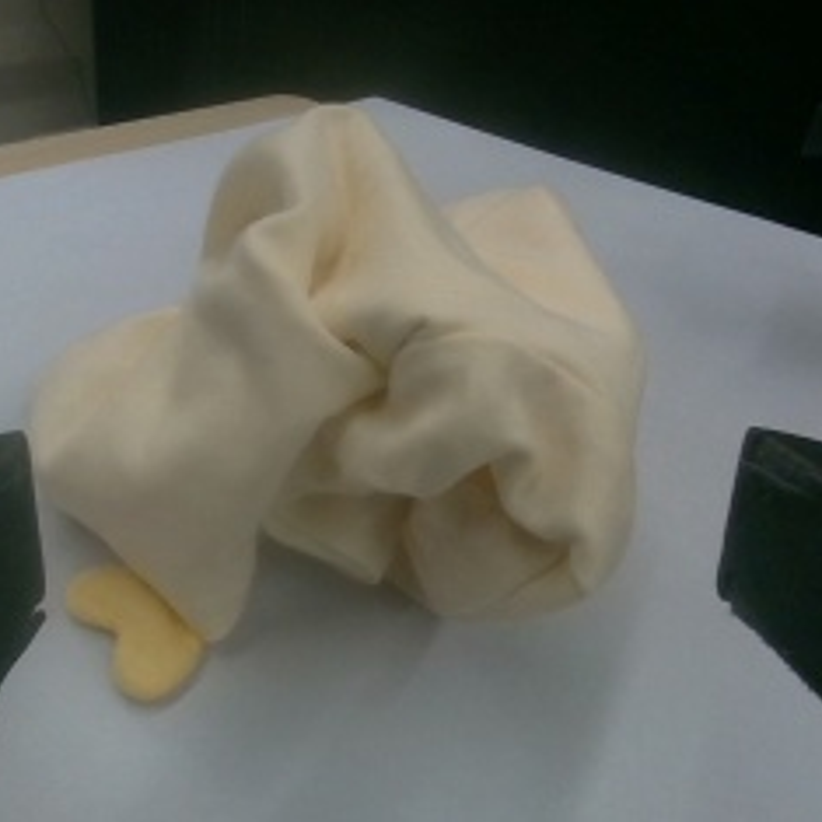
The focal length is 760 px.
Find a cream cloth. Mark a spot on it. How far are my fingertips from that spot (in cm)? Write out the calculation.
Where the fingertips would meet: pixel (369, 467), depth: about 11.4 cm
Cream cloth: pixel (351, 372), depth: about 16.1 cm
Ahead = object depth - fingertip depth = 16.1 - 11.4 = 4.7 cm
Right of the fingertips: about 0.0 cm
Down from the fingertips: about -1.7 cm
Distance = sqrt(ahead^2 + right^2 + down^2) = sqrt(4.7^2 + 0.0^2 + (-1.7)^2) = 5.0 cm
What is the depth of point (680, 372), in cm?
36.2
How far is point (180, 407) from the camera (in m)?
0.179
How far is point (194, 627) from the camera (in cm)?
19.8
